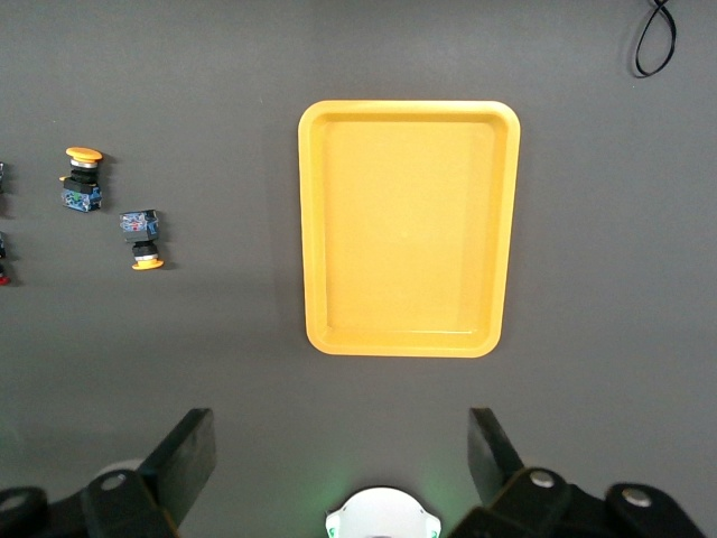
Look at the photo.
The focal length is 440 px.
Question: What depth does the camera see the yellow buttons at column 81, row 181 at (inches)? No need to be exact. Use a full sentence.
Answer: In camera coordinates, the yellow buttons at column 81, row 181 have a depth of 22 in.

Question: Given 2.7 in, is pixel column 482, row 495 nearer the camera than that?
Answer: no

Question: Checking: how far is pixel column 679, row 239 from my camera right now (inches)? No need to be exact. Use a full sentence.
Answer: The photo places pixel column 679, row 239 at a depth of 22 in.

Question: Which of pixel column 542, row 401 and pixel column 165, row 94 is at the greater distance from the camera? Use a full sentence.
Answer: Checking pixel column 542, row 401 against pixel column 165, row 94, the farther from the camera turns out to be pixel column 542, row 401.

